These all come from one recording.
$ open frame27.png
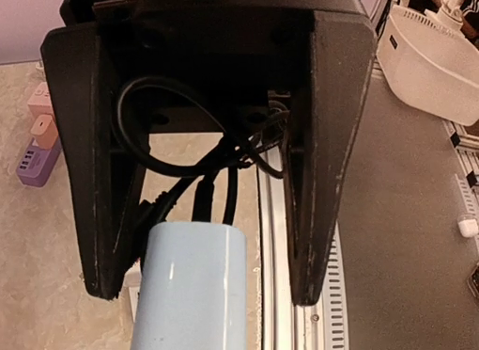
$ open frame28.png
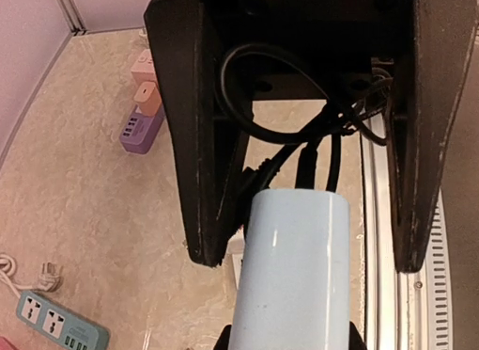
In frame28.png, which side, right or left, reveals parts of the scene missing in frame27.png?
Left
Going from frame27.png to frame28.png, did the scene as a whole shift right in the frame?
Yes
